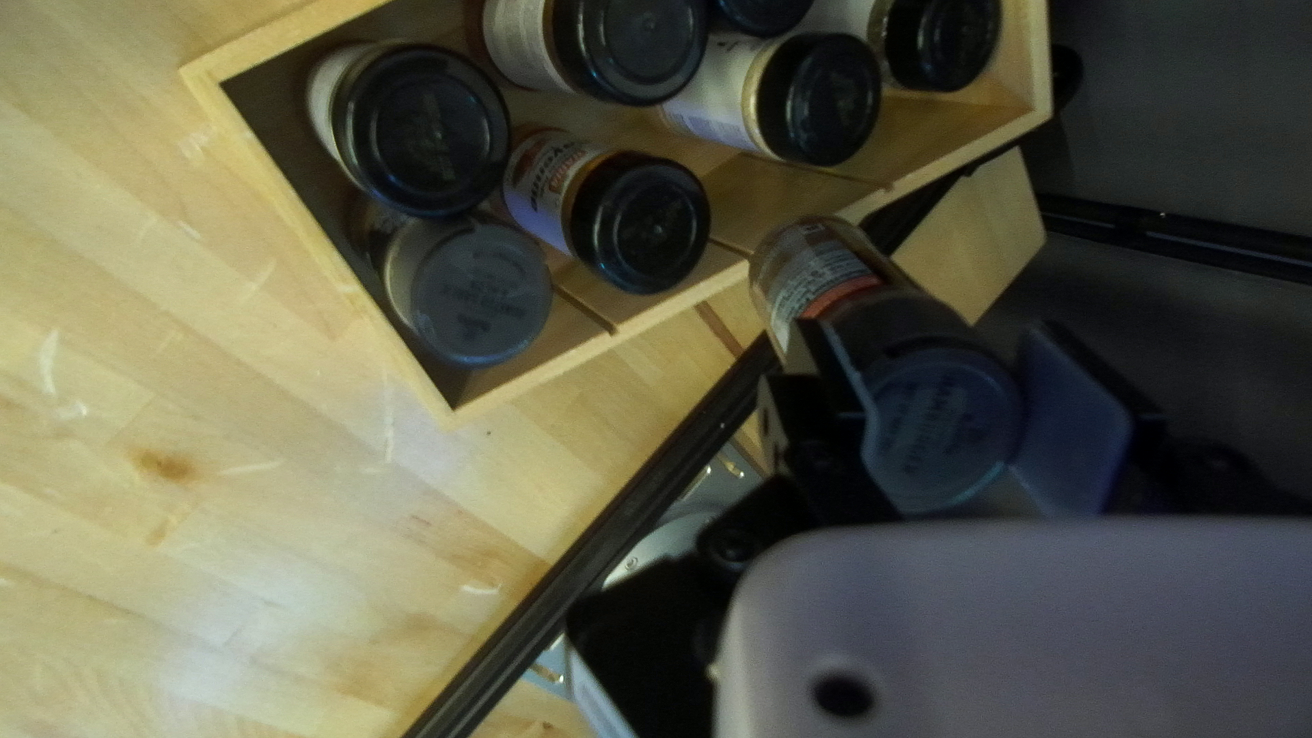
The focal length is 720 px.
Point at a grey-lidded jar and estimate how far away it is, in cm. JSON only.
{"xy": [478, 294], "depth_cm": 20.2}
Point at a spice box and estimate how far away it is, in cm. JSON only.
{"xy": [759, 195], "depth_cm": 32.0}
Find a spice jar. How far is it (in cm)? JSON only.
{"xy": [825, 277], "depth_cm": 19.0}
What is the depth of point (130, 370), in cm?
27.3
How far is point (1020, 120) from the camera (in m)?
0.290
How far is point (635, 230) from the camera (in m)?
0.227
